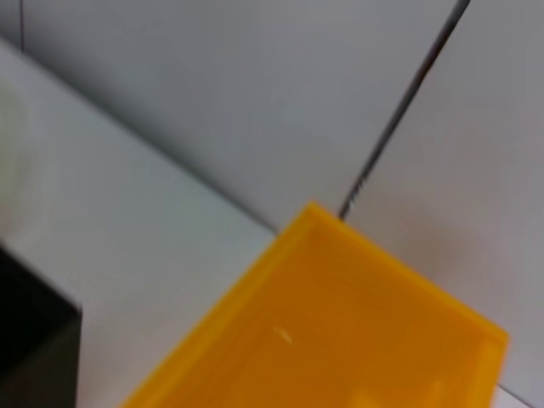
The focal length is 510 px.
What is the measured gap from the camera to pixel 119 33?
0.49 meters

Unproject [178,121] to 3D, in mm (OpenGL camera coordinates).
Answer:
(-97, 81, -502)

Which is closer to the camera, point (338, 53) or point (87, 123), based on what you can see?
point (338, 53)

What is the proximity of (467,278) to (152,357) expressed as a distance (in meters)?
0.25

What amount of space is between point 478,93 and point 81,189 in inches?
12.43

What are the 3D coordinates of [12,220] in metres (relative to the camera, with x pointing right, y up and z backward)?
(-0.200, -0.012, -0.391)

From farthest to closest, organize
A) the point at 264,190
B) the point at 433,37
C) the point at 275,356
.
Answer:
1. the point at 264,190
2. the point at 275,356
3. the point at 433,37

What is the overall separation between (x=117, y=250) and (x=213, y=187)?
13.1 cm

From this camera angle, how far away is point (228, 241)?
0.45m

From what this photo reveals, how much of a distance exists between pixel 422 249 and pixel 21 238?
12.25 inches

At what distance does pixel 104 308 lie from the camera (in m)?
0.37

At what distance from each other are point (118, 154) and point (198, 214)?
95 mm

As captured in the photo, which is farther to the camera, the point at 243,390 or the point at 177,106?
the point at 177,106

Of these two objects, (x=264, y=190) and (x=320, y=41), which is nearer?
(x=320, y=41)

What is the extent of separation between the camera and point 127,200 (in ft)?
1.45

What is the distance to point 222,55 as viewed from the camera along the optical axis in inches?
16.94

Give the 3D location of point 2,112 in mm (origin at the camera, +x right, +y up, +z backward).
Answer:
(-235, 79, -445)

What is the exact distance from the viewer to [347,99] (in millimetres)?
392

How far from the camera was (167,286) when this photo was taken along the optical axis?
0.40m

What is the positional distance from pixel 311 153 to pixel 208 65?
0.383 ft

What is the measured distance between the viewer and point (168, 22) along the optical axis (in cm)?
45.4

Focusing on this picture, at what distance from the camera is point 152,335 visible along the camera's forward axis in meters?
0.36

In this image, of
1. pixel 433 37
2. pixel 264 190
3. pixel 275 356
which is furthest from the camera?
pixel 264 190
